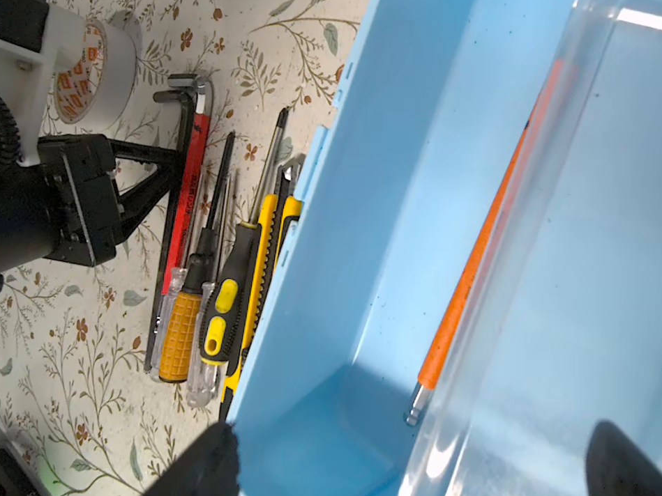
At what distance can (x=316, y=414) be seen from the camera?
10.13 inches

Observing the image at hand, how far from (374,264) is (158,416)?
220mm

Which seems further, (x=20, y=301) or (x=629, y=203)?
(x=20, y=301)

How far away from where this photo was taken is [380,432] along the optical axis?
0.832ft

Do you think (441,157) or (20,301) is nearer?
(441,157)

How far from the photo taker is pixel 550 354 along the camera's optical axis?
20.2cm

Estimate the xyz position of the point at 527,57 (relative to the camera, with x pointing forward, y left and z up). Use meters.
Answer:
(0.208, -0.096, 0.087)

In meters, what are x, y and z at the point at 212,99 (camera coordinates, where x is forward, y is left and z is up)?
(0.368, 0.087, 0.108)

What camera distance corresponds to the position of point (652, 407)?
17.6 centimetres

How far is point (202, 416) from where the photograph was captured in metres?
0.35

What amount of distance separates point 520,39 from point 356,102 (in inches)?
3.61

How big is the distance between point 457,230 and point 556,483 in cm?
11.2

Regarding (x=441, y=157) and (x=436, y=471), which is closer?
(x=436, y=471)

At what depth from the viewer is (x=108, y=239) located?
11.97 inches

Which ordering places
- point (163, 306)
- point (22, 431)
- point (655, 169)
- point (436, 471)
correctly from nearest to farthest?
1. point (436, 471)
2. point (655, 169)
3. point (163, 306)
4. point (22, 431)

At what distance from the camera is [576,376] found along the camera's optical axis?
0.20 metres

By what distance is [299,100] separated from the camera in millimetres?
311

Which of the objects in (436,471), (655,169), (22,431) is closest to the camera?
(436,471)

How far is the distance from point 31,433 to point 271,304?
0.39 m

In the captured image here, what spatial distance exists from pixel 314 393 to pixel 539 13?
0.21 metres

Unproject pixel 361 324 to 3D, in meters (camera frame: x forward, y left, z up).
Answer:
(0.264, -0.019, -0.038)

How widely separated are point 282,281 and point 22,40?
21.4 cm

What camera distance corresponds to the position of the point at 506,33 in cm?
21.5
